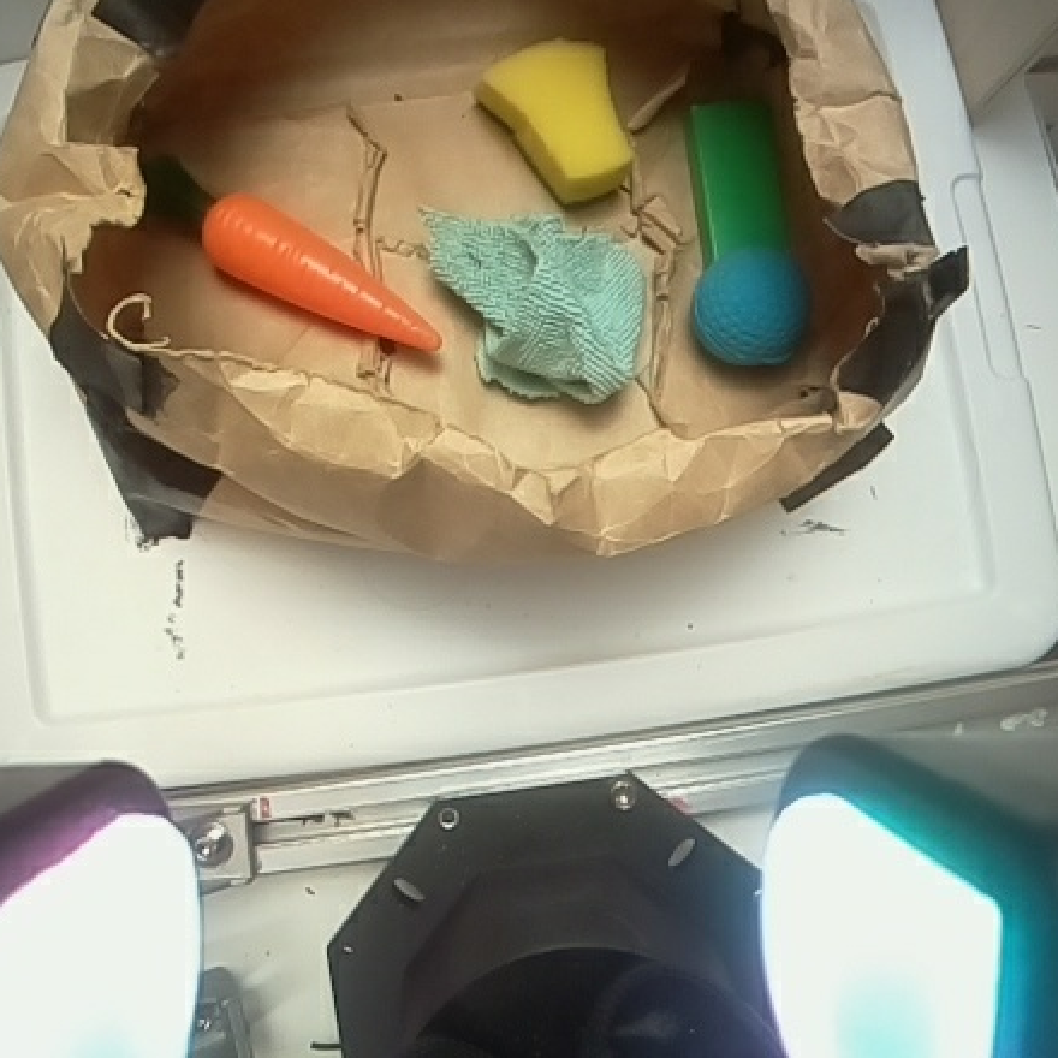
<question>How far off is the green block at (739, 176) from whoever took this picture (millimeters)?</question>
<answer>283 millimeters</answer>
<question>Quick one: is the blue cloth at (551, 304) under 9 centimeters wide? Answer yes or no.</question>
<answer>yes</answer>
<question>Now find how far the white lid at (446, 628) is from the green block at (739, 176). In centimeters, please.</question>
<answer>19.7 centimeters</answer>
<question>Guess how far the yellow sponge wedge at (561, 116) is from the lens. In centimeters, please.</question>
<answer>27.6 centimeters</answer>
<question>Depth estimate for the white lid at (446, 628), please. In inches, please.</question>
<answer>11.5 inches</answer>
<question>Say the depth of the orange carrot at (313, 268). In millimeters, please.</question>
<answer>278 millimeters</answer>
